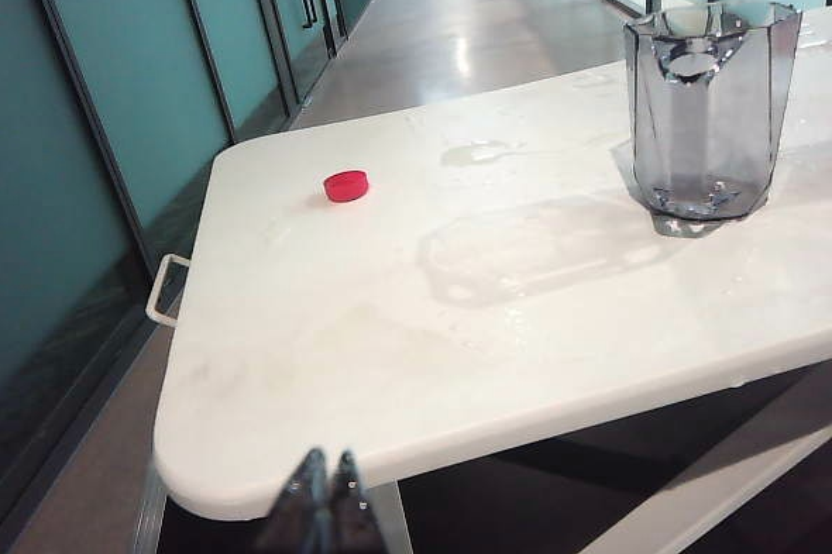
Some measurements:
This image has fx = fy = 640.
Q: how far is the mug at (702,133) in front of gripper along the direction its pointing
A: Approx. 233 mm
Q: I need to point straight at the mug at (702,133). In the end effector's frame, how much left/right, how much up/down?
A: Right by 159 mm, down by 37 mm
